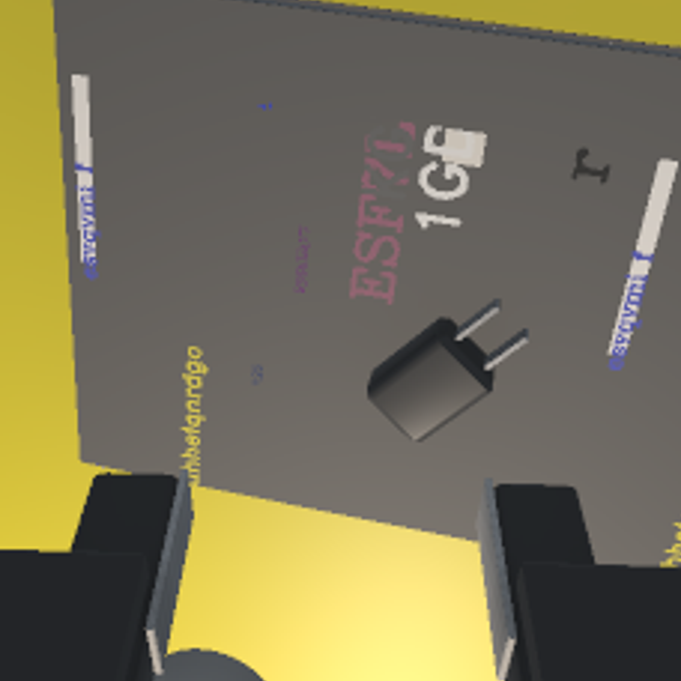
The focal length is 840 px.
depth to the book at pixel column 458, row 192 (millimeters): 238
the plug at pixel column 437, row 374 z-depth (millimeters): 247
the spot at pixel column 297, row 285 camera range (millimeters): 262
